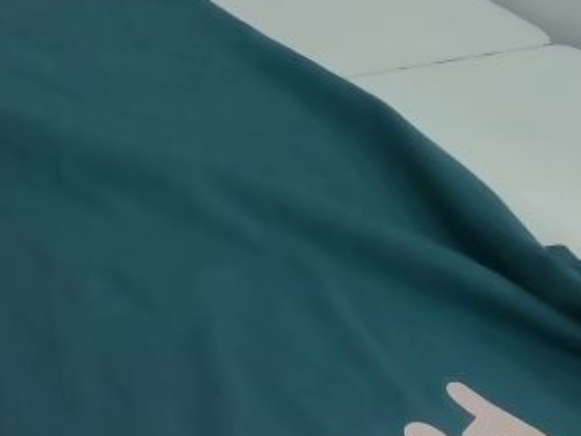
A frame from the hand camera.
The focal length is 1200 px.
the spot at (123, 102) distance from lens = 53.9 centimetres
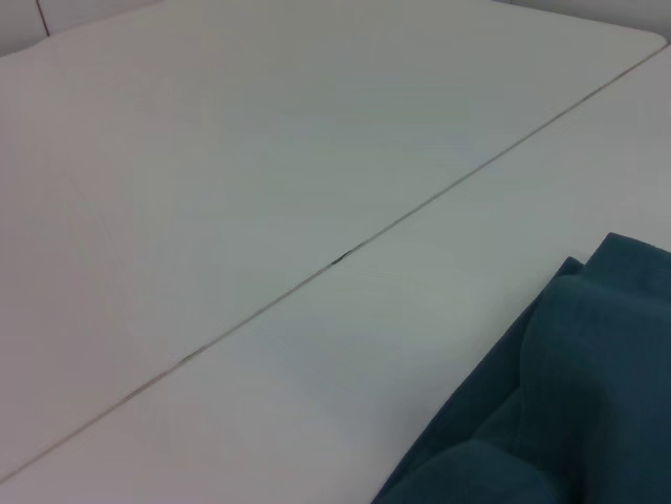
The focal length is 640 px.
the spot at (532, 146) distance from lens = 47.7 centimetres
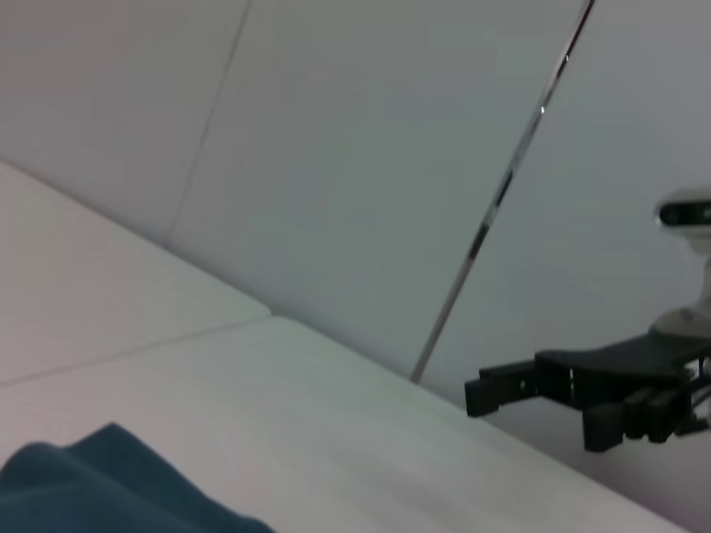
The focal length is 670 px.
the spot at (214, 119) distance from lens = 86.8 centimetres
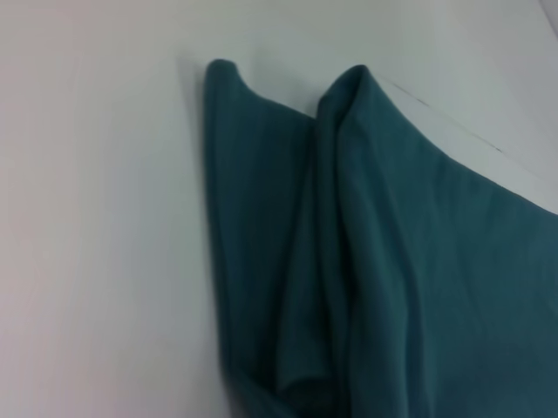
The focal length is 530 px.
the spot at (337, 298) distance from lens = 23.7 centimetres
